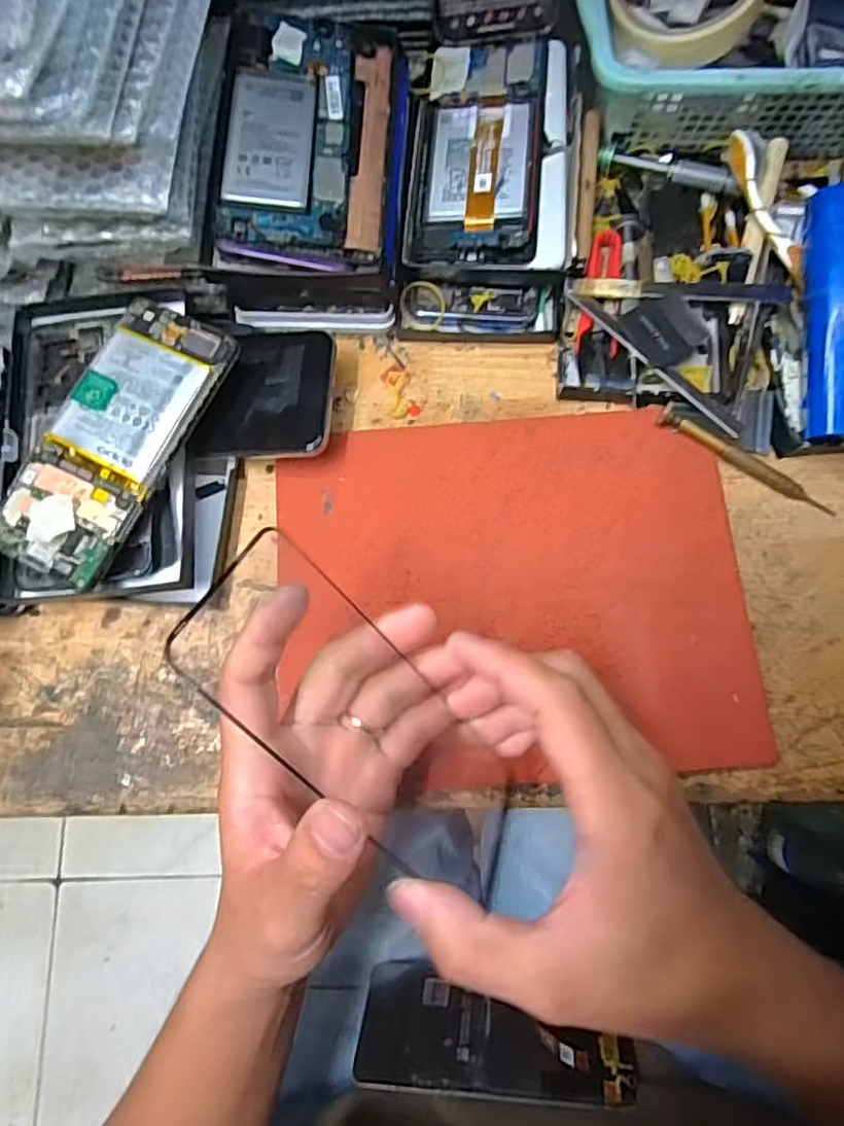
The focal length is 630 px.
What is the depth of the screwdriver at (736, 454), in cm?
36.4
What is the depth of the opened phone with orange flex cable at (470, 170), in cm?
38.7
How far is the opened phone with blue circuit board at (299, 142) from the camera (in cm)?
36.0
